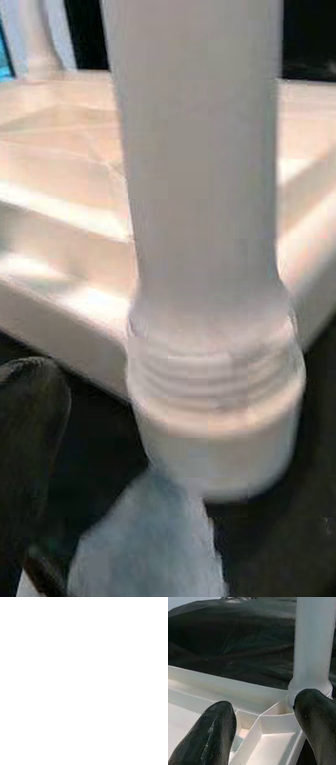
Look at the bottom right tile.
**Which is nearest the camera out of the point at column 216, row 704 and the point at column 244, row 685?**
the point at column 216, row 704

**Which is nearest the camera out of the point at column 272, row 762 and the point at column 330, row 711?**
the point at column 330, row 711

**Which is nearest the camera out of the point at column 320, row 664 and the point at column 190, row 700?**
the point at column 320, row 664

**Can you tell how far the point at column 186, row 718 is from the camera (m)?**
0.273m

**What's the as-the-crow-flies distance from the point at column 186, row 718 to the point at column 330, row 711 (m)?**
0.235m

